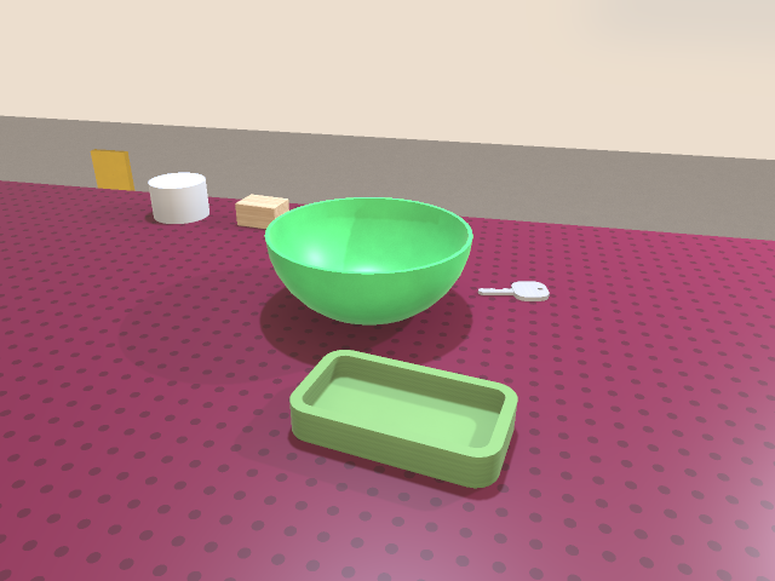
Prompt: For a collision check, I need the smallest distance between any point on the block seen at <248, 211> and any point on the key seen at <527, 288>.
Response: 8.7 inches.

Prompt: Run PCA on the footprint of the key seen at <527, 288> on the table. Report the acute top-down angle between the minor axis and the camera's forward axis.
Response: 2°.

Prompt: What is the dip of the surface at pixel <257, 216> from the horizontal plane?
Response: 90°.

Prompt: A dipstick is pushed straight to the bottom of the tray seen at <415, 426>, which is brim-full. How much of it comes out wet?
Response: 0.5 inches.

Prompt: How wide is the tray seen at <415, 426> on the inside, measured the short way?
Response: 2.0 inches.

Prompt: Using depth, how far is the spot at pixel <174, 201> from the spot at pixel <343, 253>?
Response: 8.1 inches.

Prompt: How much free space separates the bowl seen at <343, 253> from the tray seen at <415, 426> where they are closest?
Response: 1.3 inches.

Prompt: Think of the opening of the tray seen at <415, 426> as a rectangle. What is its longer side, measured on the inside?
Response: 4.1 inches.

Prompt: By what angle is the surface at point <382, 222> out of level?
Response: 72°.

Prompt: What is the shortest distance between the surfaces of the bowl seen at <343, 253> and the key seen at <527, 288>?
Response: 1.3 inches.

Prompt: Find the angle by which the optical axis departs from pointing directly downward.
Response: 63°.

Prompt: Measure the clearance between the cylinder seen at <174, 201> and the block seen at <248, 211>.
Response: 1.7 inches.

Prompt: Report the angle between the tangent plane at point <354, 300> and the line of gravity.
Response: 21°.

